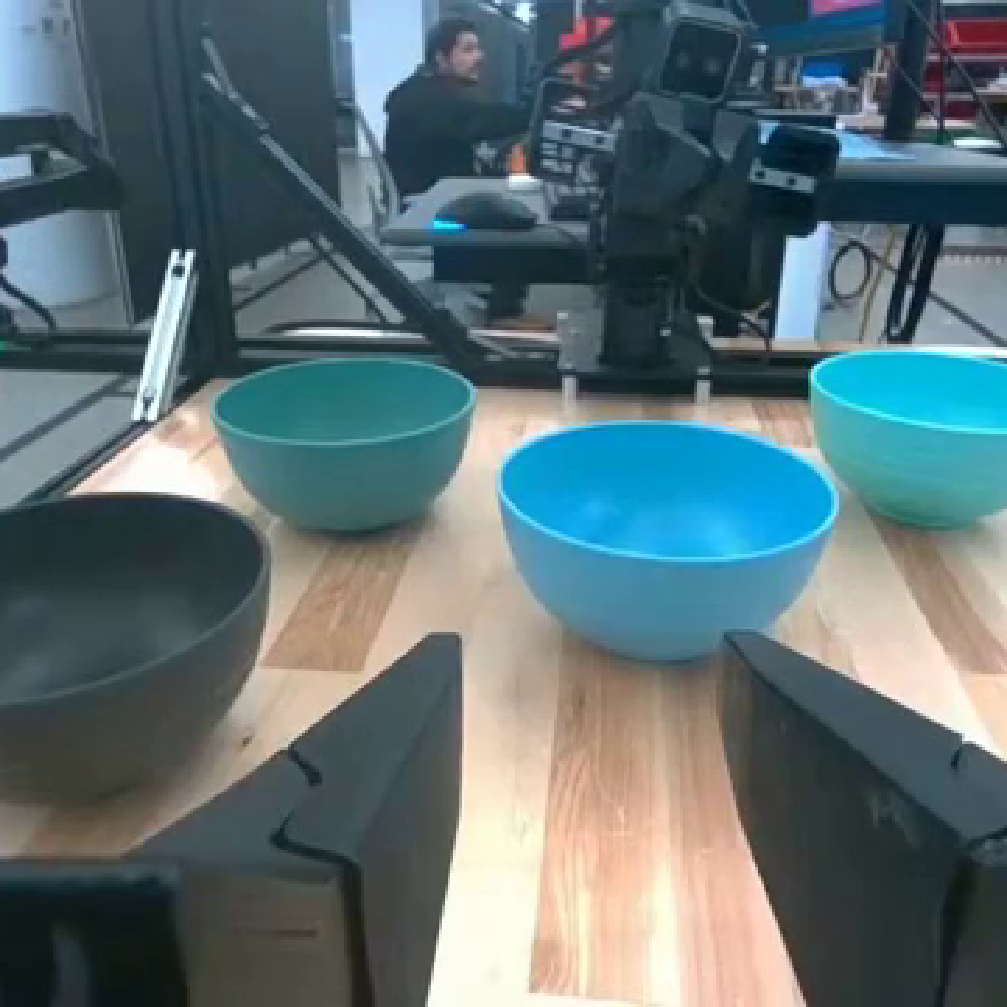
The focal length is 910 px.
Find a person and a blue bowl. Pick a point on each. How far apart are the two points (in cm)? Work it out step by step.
Person: pixel (446, 85), depth: about 329.2 cm
Blue bowl: pixel (667, 532), depth: about 47.8 cm
Difference in the image plane: about 158.3 cm
Depth difference = 329.2 - 47.8 = 281.4 cm
Total distance = sqrt(difference in the image plane^2 + depth difference^2) = sqrt(158.3^2 + 281.4^2) = 322.9 cm
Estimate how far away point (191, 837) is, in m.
0.060
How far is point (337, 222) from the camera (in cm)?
71.7
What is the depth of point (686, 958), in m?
0.273
